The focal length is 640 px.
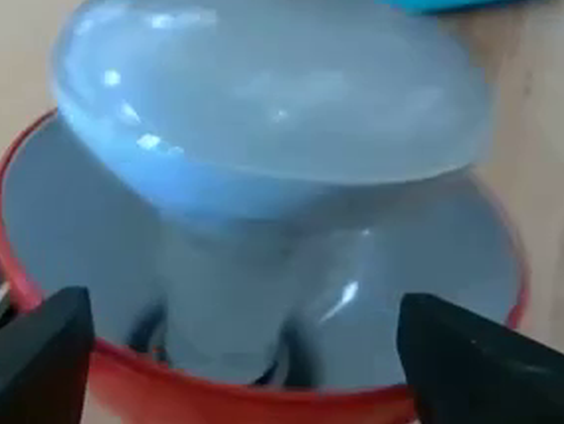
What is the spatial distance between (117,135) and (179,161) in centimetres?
1.3

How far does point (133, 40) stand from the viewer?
0.12 m

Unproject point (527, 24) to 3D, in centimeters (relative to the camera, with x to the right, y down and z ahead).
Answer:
(14.8, -11.5, 41.7)

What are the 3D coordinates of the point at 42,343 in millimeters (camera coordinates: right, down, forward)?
(-31, 17, 79)

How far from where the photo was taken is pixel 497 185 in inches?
12.79

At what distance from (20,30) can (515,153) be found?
13.66 inches

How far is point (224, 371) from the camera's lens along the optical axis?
0.478 feet

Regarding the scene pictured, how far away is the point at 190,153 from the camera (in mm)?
106

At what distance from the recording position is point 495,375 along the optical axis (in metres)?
0.08

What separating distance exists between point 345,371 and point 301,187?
53 millimetres

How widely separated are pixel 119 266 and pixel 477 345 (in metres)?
0.09

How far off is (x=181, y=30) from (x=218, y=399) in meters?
0.07

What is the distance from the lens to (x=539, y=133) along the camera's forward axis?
348 mm

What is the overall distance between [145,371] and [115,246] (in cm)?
5.1

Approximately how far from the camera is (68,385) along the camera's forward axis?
8.8cm

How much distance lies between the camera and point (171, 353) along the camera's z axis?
0.482ft

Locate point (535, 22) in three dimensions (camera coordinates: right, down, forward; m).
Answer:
(0.153, -0.117, 0.418)

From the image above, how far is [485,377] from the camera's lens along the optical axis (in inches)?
3.35
